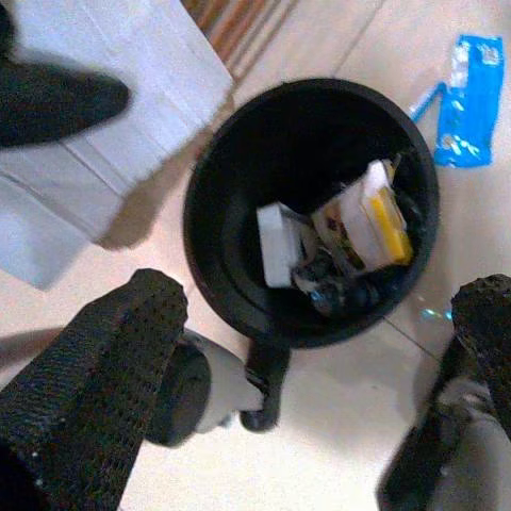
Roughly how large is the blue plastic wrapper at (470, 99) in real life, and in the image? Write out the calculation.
Physical size ~ 17.7 cm
Edges: (461, 166), (479, 37)
Size in pixels = sqrt((479 - 461)**2 + (166 - 37)**2) = 130 px
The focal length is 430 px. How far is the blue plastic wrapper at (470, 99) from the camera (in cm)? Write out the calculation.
Depth = focal length * physical size / size in pixels = 430 * 17.7 / 130 = 58.5 cm
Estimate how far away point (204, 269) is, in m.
0.454
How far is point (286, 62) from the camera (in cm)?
66.6
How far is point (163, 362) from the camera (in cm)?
9.2
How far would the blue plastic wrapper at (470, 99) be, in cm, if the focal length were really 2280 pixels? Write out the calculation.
Depth = focal length * physical size / size in pixels = 2280 * 17.7 / 130 = 310.4 cm
